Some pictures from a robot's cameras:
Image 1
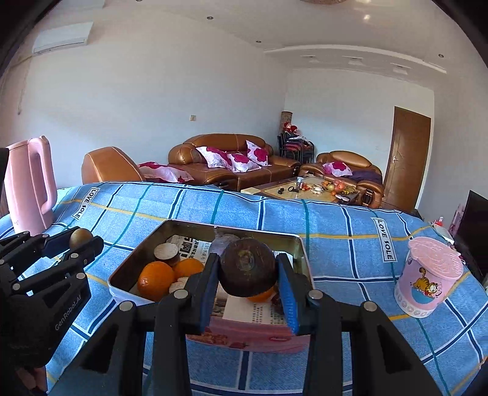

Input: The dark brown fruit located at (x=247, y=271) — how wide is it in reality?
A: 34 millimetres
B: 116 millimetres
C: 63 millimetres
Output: A
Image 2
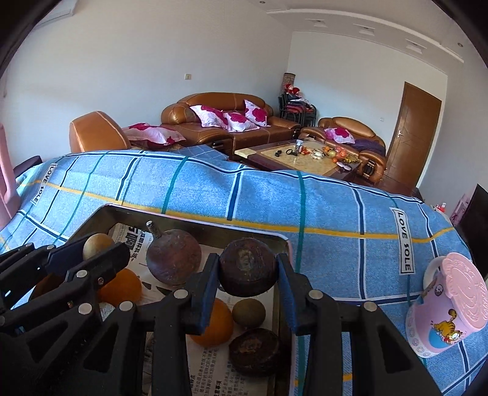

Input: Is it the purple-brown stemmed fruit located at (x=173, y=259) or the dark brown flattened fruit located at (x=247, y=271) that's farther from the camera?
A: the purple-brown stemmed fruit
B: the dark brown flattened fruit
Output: A
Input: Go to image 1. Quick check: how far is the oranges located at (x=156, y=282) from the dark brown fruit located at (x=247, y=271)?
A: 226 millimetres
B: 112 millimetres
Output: B
